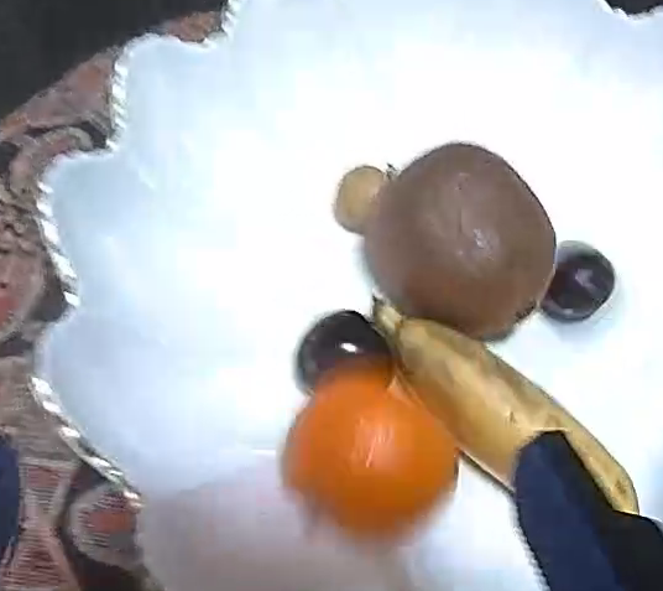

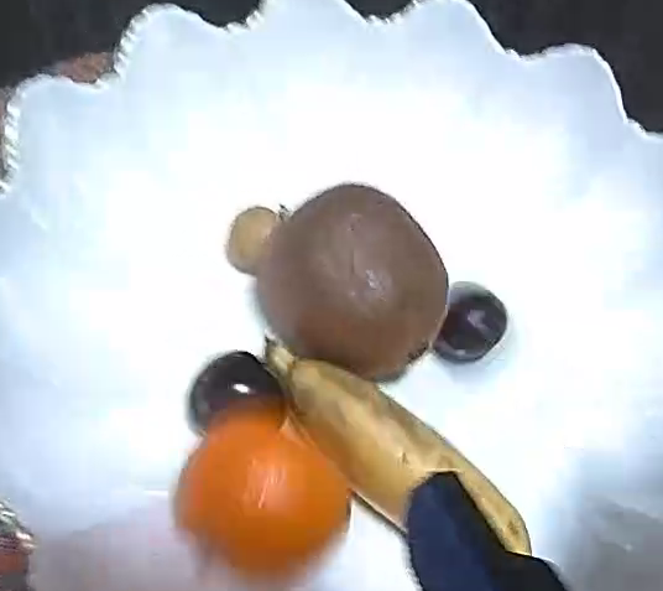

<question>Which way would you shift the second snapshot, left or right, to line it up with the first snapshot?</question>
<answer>right</answer>
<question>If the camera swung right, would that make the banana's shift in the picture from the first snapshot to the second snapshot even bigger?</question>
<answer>yes</answer>
